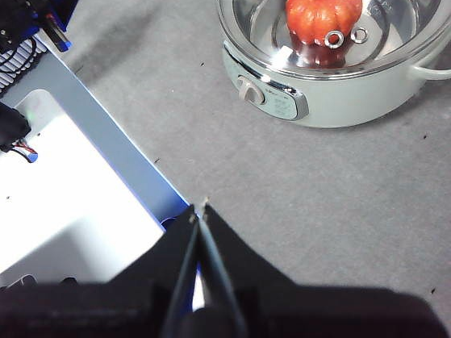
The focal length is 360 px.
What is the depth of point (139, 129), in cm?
52.1
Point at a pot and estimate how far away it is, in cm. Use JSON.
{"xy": [310, 85], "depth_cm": 34.2}
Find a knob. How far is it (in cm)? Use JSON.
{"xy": [251, 93], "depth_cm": 39.3}
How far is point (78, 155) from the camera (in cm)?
52.9
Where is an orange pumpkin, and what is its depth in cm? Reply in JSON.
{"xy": [323, 6], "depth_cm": 38.9}
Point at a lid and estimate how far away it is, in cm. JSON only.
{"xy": [405, 13], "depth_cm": 42.4}
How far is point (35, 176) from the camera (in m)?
0.534
